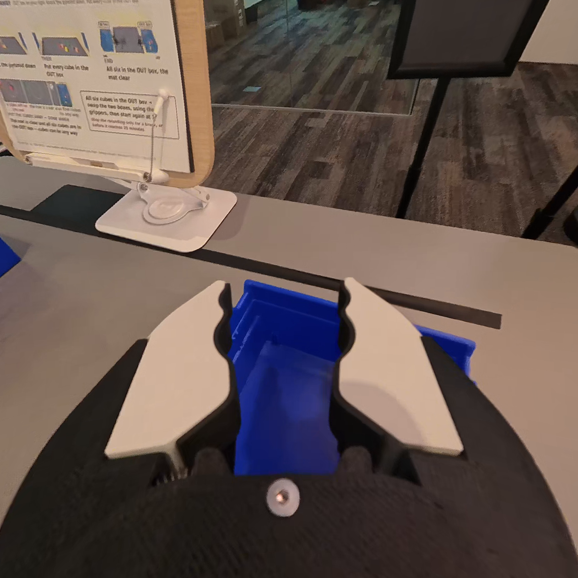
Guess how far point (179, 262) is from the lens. 455 millimetres
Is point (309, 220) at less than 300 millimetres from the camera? no
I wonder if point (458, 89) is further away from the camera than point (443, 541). yes
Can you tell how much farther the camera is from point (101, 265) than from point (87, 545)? 416 millimetres
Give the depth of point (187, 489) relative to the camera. 50 millimetres
